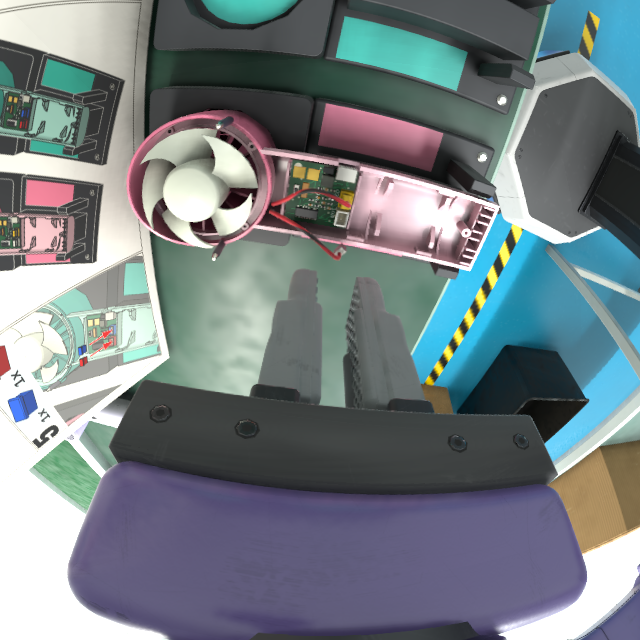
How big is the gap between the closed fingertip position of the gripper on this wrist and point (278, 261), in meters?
0.068

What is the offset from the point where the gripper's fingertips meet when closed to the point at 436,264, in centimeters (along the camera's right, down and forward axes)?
(5.2, -1.8, 0.3)

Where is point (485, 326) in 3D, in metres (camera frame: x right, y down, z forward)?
(0.665, 0.026, 1.225)

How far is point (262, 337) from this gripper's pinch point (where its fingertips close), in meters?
0.113

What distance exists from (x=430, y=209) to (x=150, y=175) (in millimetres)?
126

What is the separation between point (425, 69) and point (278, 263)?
0.467 feet

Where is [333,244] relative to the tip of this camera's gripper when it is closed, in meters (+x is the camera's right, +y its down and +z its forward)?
(0.003, -0.036, 0.044)

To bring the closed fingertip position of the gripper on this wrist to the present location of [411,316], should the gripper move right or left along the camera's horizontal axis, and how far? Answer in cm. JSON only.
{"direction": "right", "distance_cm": 6.0}

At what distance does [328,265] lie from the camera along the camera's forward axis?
20.7cm

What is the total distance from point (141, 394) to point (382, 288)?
0.178 m

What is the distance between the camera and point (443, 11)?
8.4 centimetres

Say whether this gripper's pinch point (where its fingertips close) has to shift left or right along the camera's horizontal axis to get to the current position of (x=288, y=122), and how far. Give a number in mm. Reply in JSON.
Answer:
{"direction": "left", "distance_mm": 20}

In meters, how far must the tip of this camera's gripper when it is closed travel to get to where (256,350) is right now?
0.127

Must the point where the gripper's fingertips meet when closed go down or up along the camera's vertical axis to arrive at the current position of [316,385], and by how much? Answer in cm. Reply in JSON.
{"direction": "down", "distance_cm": 2.7}

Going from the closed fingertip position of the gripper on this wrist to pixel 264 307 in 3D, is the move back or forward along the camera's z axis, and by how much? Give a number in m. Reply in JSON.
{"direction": "forward", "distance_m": 0.079}

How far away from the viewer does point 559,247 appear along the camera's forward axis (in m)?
0.962

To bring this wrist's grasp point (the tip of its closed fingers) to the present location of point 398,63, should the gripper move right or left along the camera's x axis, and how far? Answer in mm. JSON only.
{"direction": "right", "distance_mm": 31}

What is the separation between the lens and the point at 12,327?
0.124 meters

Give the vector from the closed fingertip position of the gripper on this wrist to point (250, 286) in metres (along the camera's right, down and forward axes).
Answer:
(-0.053, -0.013, 0.067)

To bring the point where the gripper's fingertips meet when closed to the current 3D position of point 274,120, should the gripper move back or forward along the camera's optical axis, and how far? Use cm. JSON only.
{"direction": "back", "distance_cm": 2.1}
